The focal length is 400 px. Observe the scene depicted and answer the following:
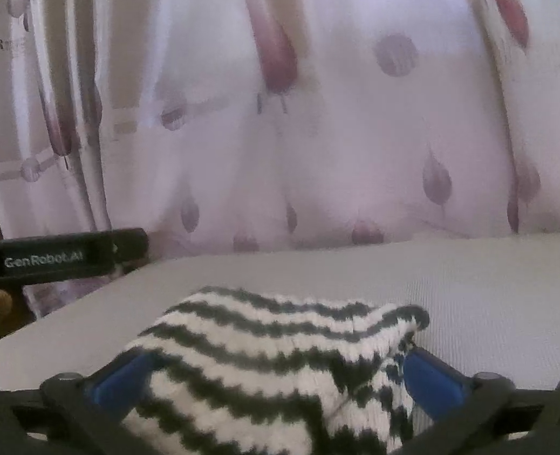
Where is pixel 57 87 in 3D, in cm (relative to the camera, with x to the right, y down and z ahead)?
(-53.3, -34.8, 83.5)

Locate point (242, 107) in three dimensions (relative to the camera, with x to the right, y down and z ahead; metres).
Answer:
(-0.070, -0.228, 0.744)

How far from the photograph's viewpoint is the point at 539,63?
50.1 cm

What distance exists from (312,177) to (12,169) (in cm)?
90.4

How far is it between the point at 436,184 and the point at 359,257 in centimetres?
18.5

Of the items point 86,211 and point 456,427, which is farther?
point 86,211

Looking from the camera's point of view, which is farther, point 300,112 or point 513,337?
point 300,112

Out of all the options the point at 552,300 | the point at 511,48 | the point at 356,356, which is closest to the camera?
the point at 356,356

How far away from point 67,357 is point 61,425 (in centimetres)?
44.5

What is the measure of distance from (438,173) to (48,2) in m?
1.011

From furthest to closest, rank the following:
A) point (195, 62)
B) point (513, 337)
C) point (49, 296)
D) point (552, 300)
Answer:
point (49, 296)
point (195, 62)
point (552, 300)
point (513, 337)

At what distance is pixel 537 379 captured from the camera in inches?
9.26

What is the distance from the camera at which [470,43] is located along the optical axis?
0.557 meters

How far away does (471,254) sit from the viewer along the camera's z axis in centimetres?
53.7

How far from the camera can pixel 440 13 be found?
56.1 centimetres

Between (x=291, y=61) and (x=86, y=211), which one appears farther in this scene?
(x=86, y=211)

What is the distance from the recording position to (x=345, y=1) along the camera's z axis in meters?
0.603

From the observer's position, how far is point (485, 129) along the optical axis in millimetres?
587

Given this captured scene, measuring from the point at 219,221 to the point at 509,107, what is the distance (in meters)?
0.587

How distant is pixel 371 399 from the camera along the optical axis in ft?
0.653

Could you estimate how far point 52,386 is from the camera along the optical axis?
0.074 m

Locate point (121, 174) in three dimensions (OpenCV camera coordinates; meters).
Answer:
(-0.339, -0.118, 0.821)

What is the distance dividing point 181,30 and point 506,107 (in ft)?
2.085
